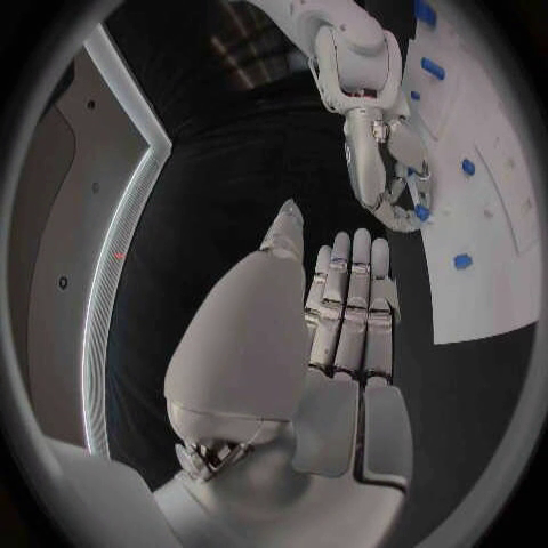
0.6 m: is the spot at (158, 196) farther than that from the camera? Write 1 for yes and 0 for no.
1
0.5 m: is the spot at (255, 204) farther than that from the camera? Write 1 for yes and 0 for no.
1
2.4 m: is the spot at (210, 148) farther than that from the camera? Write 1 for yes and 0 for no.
0
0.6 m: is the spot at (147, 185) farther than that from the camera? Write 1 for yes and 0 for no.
1
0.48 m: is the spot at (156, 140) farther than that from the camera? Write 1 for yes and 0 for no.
1
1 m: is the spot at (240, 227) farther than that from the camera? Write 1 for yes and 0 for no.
0
